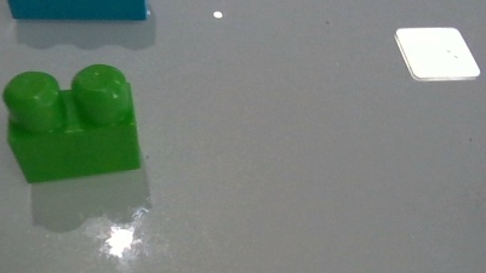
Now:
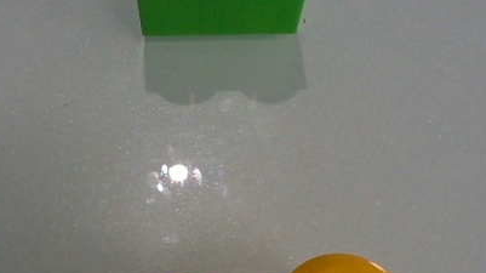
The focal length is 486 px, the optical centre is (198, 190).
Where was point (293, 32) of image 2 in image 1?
[138, 167]
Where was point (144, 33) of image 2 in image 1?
[29, 182]
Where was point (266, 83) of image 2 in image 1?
[120, 208]
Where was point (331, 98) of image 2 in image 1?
[167, 214]
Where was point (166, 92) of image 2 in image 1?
[47, 224]
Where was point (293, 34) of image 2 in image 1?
[139, 168]
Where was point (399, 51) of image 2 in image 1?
[215, 172]
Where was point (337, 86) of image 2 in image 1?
[171, 205]
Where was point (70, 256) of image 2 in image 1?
out of view
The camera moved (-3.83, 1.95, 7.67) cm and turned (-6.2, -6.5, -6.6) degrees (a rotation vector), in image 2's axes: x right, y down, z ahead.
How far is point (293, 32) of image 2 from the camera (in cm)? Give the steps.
Same point in image 1: (138, 167)
Lens distortion: small
With the camera's turn undone = (138, 167) rotated by (6.2, 6.5, 6.6) degrees = (199, 111)
Shift in x = 199 − 293 = -94 px
Pixels from centre = 199 − 198 = 1 px
Depth = (focal length × move right − pixels from centre × move ahead) ÷ shift = (486 × (-3.83) − 1 × 7.67) ÷ (-94) = (-1861.38 − 7.67) ÷ (-94) = -1869.05 ÷ (-94) = 19.9 cm
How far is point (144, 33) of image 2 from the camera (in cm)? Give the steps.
Same point in image 1: (29, 182)
Lens distortion: small
With the camera's turn undone = (29, 182) rotated by (6.2, 6.5, 6.6) degrees = (92, 114)
Shift in y = 114 − 33 = 81 px
Pixels from centre = 114 − 190 = -76 px
Depth = (focal length × move down − pixels from centre × move ahead) ÷ shift = (486 × 1.95 − (-76) × 7.67) ÷ 81 = (947.7 − (-582.92)) ÷ 81 = 1530.62 ÷ 81 = 18.9 cm
